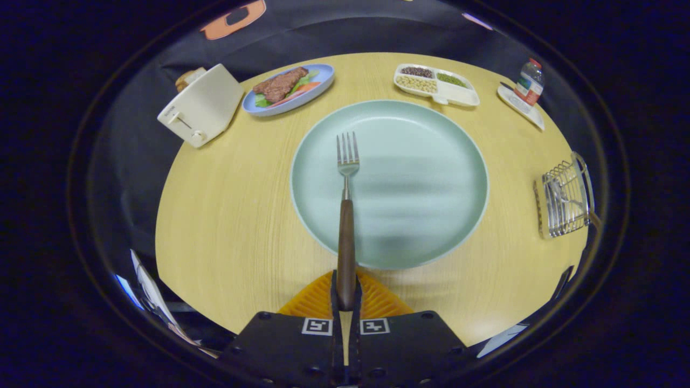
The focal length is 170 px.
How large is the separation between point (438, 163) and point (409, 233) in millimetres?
99

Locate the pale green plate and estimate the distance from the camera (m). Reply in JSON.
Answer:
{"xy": [431, 135], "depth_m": 0.191}

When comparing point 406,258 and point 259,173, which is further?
point 259,173

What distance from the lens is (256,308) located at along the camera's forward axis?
15.5 centimetres

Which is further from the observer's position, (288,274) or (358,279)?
(288,274)

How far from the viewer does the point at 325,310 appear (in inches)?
3.14

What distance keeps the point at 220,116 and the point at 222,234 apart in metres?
0.269

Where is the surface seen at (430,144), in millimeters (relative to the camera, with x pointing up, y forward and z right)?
(76, 189, 99)

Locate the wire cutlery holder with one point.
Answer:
(564, 196)

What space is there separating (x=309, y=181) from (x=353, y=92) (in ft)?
0.731

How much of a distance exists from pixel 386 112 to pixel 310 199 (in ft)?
0.548

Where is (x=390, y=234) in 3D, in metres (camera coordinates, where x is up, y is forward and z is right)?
(-0.040, 0.162, 0.039)

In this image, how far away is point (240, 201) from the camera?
0.702 feet

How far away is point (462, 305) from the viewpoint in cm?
12.1

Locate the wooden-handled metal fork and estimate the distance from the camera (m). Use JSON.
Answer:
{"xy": [346, 215], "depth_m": 0.152}

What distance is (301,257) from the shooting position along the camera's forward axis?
0.173 meters

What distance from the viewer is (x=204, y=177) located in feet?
0.833

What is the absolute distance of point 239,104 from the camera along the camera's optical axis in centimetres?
32.7

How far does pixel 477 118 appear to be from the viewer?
20.3 cm

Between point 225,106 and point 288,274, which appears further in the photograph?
point 225,106
